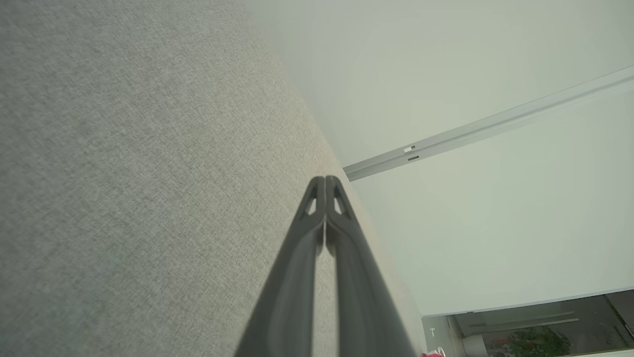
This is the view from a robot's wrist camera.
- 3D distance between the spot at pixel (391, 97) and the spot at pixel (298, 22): 319 mm.
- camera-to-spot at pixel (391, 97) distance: 681 mm.
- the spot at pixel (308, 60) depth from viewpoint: 666 mm.
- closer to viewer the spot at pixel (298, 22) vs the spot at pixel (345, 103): The spot at pixel (298, 22).
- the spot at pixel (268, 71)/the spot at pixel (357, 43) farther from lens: The spot at pixel (357, 43).
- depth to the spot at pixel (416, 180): 822 mm.
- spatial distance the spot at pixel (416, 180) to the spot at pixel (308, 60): 523 mm.
